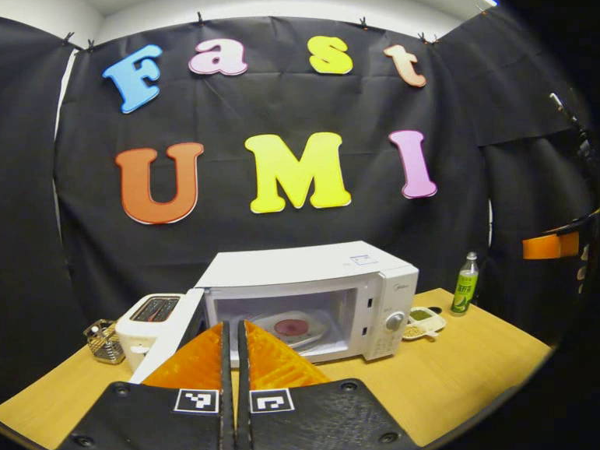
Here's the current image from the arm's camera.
Does the surface at (96, 163) appear deeper in the image than the surface at (149, 318)?
A) Yes
B) No
=> A) Yes
In this picture, how far from the camera is the surface at (366, 342)?
A) 21.6 cm
B) 47.3 cm
=> B) 47.3 cm
Determine whether the surface at (196, 68) is positioned at a distance of less than 50 cm from the camera.
A) No
B) Yes
=> A) No
If I drew a straight line from the surface at (149, 318) to the surface at (147, 290), how long would it be?
A) 36.2 cm
B) 21.5 cm
C) 7.6 cm
D) 12.8 cm
=> A) 36.2 cm
How far are the surface at (196, 68) and the surface at (366, 342) from each other?
A) 109.8 cm
B) 202.8 cm
=> A) 109.8 cm
Depth estimate for the surface at (147, 290), please.
A) 69.0 cm
B) 45.8 cm
=> A) 69.0 cm
